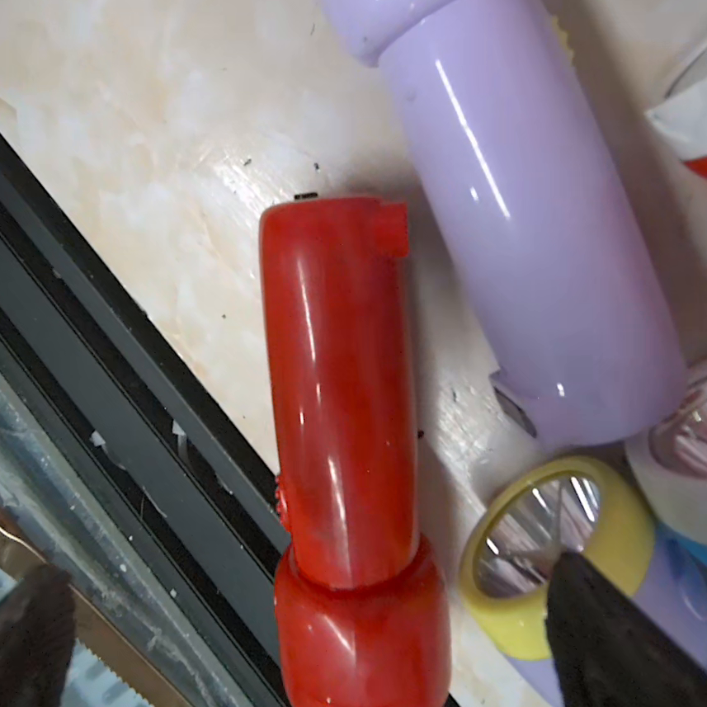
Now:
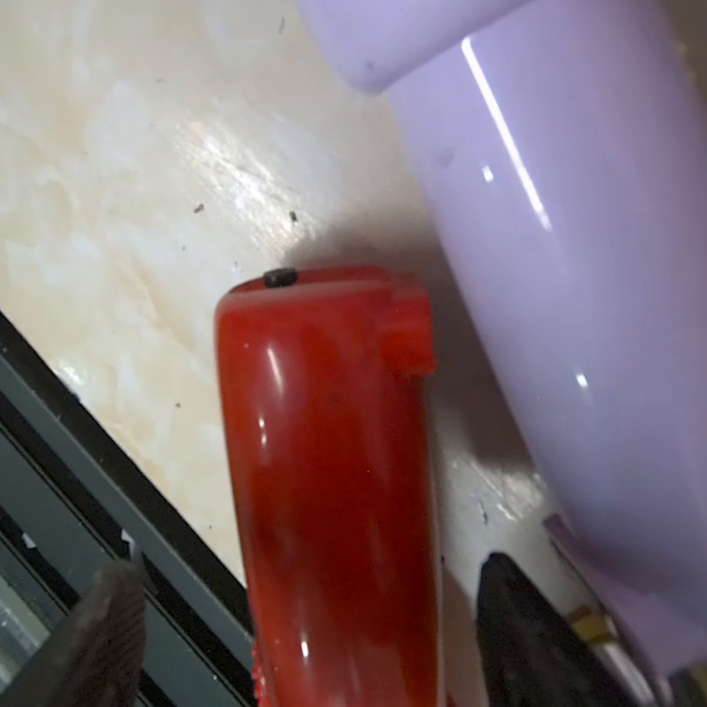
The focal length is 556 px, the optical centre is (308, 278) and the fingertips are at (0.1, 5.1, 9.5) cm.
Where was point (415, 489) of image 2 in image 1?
[397, 350]
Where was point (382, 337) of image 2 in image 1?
[372, 229]
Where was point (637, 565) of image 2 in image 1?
[538, 374]
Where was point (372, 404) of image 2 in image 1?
[365, 280]
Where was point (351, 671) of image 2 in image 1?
[351, 488]
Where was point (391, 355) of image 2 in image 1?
[378, 242]
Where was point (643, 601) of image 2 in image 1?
[544, 402]
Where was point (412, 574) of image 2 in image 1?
[393, 418]
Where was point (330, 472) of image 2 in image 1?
[336, 332]
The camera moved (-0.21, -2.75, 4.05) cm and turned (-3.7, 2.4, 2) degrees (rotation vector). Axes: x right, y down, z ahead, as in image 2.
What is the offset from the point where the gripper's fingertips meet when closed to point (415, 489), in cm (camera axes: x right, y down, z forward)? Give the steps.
Match in image 1: (397, 350)
Lens distortion: small
Without the rotation = (397, 350) rotated by (3.7, -2.4, -2) degrees = (375, 311)
Disparity in y = 311 - 489 = -178 px
Pixels from centre = 311 - 278 = 33 px
Depth = (focal length * move down - pixels from centre * move ahead) / disparity = (556 * (-2.75) - 33 * 4.05) / (-178) = (-1529 - 133.65) / (-178) = -1662.65 / (-178) = 9.3 cm
Right of the camera ≈ 1.8 cm
Down from the camera ≈ 3.3 cm
Offset = (right, down, depth) - fingertips = (1.8, 3.3, 9.3) - (0.1, 5.1, 9.5) = (1.7, -1.8, -0.2) cm
Between the fingers? maybe
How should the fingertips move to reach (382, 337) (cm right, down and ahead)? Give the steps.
Match in image 1: (372, 229)
Lens distortion: small
Without the rotation = (372, 229) rotated by (3.7, -2.4, -2) degrees = (347, 191)
Disparity in y = 191 - 337 = -146 px
Pixels from centre = 191 - 278 = -87 px
Depth = (focal length * move down - pixels from centre * move ahead) / disparity = (556 * (-2.75) - (-87) * 4.05) / (-146) = (-1529 - (-352.35)) / (-146) = -1176.65 / (-146) = 8.1 cm
Right of the camera = (x - centre x) * depth / focal length = (382 - 308) * 8.1 / 556 = 1.1 cm
Down from the camera = (y - centre y) * depth / focal length = (337 - 278) * 8.1 / 556 = 0.9 cm
Offset = (right, down, depth) - fingertips = (1.1, 0.9, 8.1) - (0.1, 5.1, 9.5) = (1.0, -4.2, -1.4) cm
Between the fingers? no
